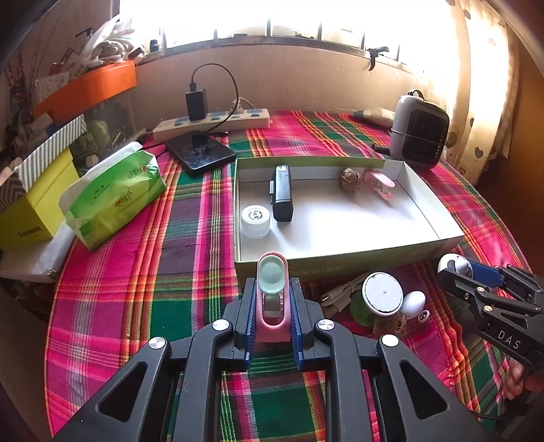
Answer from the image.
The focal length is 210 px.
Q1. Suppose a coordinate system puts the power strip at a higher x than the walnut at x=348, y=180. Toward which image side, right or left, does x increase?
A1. left

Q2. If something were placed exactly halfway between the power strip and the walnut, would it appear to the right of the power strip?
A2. yes

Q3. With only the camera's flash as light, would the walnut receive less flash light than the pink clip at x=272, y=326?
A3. yes

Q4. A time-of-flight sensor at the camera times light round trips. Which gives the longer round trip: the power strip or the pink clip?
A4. the power strip

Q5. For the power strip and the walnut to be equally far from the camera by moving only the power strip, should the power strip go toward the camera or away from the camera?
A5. toward the camera

